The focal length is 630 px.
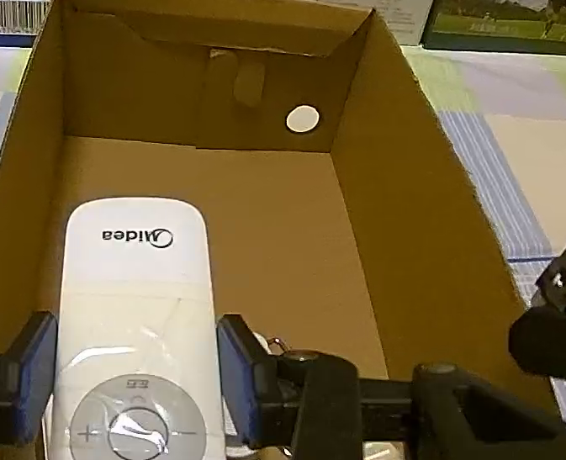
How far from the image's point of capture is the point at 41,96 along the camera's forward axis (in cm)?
32.4

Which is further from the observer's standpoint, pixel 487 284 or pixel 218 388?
pixel 487 284

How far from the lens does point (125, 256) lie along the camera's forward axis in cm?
16.2

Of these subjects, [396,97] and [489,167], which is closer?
[396,97]

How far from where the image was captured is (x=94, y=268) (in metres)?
0.158

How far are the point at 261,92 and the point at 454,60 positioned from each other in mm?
303

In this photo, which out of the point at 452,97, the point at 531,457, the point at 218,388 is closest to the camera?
the point at 531,457

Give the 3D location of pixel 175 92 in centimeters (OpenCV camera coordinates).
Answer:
(-7.3, -9.5, 42.0)

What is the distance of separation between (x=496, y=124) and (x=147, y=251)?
0.487 meters

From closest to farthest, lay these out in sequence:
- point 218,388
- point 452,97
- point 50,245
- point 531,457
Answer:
point 531,457
point 218,388
point 50,245
point 452,97

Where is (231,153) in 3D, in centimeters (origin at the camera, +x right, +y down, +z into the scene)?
(-3.8, -5.6, 46.2)

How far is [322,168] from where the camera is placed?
47.1 cm

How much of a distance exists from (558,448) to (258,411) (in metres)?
0.052

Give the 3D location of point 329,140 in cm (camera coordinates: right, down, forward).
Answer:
(3.6, -6.7, 47.5)

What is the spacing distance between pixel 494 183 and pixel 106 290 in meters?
0.426

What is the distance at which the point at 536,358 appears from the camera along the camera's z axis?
161 millimetres

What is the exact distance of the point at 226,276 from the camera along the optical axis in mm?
386

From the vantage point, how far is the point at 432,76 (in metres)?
0.607

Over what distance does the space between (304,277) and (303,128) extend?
12.1 cm

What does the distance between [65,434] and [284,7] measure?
1.051ft

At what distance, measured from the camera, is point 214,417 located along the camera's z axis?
13.8cm

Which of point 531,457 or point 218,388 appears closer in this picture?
point 531,457

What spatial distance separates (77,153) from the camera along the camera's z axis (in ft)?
1.396
